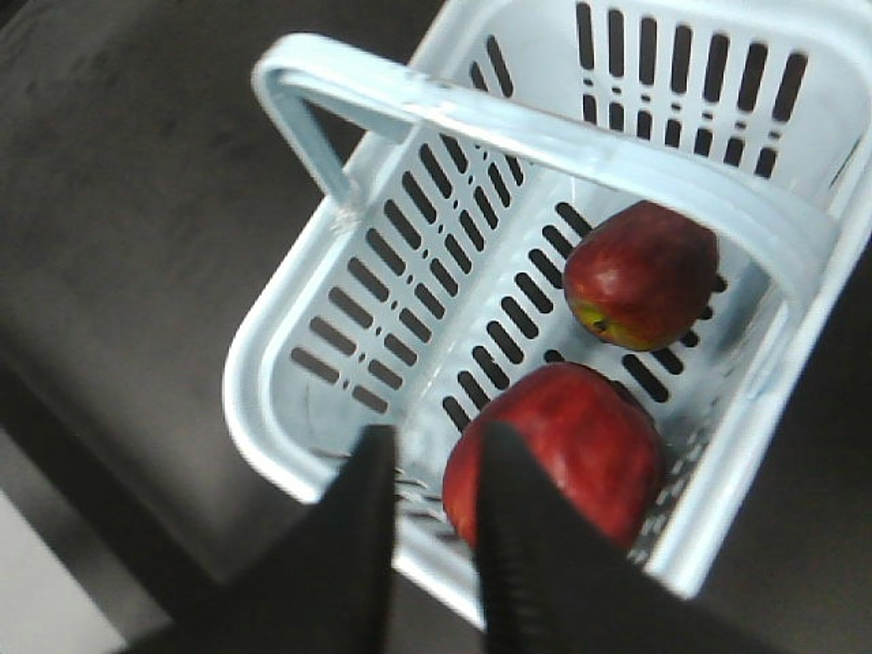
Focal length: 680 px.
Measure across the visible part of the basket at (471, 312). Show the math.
True size ~ 21.6 cm
Endpoints: (251, 312), (830, 312)
Size in pixels = 830 - 251 = 579 px
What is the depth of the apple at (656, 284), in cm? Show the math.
True size ~ 6.5 cm
Endpoints: (578, 245), (703, 308)
Size in pixels = sqrt((703 - 578)**2 + (308 - 245)**2) = 140 px
Depth = focal length * true size / size in pixels = 680 * 6.5 / 140 = 31.6 cm
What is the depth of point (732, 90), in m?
0.314
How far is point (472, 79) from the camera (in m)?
0.333
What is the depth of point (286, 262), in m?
0.296
